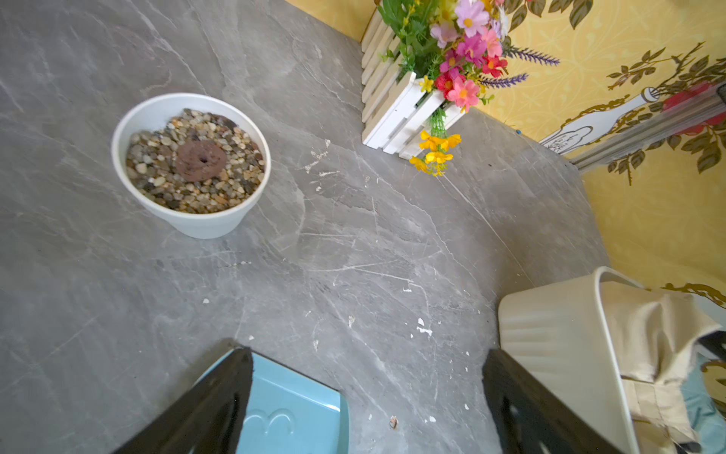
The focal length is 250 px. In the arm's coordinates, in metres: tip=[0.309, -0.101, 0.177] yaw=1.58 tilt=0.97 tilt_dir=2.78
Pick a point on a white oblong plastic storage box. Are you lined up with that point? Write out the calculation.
White oblong plastic storage box: pixel (553, 327)
Going straight down, the gripper lands at: (279, 348)
Gap right in the image ~ 0.294 m
Gap up in the image ~ 0.018 m
Image right, in the arm's axes = (cos(yaw), sin(yaw)) = (cos(1.58), sin(1.58)) = (-0.009, 1.000)
Image up, in the arm's axes = (-sin(yaw), cos(yaw)) = (-1.000, -0.009)
Move = gap right * image right + gap up * image up = 0.294 * (-0.009, 1.000) + 0.018 * (-1.000, -0.009) = (-0.021, 0.294) m
Target = tip + move = (0.309, -0.101) + (-0.021, 0.294) = (0.288, 0.193) m
Length of the move = sqrt((-0.021)**2 + 0.294**2) = 0.295 m
Lined up (within 0.02 m)? 0.295 >= 0.02, so no
